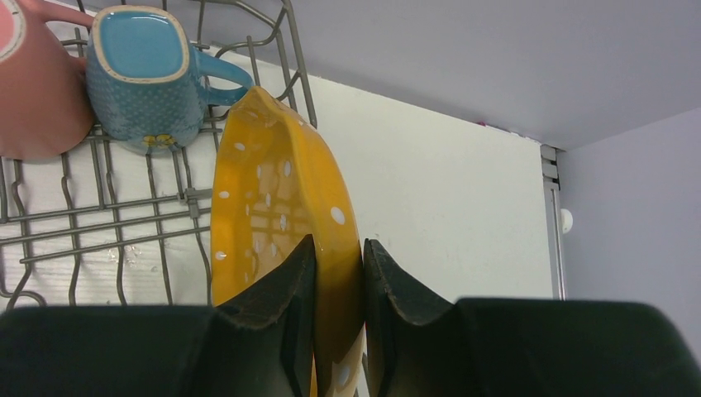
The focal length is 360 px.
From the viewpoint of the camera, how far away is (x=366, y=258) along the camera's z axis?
12.3 cm

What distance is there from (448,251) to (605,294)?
0.856 feet

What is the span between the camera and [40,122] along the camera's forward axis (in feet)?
0.735

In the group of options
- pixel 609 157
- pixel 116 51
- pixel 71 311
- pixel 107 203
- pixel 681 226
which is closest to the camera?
pixel 71 311

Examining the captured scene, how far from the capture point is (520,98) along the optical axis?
1.406 ft

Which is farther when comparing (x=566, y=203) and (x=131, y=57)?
(x=566, y=203)

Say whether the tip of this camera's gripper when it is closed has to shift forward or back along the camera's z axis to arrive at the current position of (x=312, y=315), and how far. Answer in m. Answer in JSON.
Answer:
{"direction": "back", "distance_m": 0.037}

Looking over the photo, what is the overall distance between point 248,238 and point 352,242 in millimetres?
135

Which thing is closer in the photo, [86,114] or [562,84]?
[86,114]

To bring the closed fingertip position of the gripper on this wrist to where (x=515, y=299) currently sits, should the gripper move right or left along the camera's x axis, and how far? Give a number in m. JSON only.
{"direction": "right", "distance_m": 0.019}

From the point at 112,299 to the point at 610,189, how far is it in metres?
0.611

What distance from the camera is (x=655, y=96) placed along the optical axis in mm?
408

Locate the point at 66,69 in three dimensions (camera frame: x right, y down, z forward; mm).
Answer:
(-173, -79, 218)

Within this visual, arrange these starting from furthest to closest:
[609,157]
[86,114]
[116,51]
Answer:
[609,157] → [86,114] → [116,51]

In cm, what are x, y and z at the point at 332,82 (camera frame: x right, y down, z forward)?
(-1.7, -12.9, 39.9)

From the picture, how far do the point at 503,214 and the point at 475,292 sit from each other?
0.113 meters

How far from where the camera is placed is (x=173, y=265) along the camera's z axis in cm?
29.5

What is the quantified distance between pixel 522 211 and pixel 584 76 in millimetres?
185

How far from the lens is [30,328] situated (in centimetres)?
3.2

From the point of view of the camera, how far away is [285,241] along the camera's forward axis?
0.198 metres

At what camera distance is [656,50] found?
0.330 meters

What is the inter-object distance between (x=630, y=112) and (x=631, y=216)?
0.459 feet

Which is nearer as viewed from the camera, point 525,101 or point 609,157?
point 525,101

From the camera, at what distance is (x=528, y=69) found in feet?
1.216

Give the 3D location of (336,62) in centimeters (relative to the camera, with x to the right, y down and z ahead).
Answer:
(-1.2, -14.1, 37.4)

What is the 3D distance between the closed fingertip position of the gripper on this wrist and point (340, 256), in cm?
2.9

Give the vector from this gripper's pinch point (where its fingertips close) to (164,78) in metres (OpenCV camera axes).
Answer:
(-0.105, -0.088, 0.059)
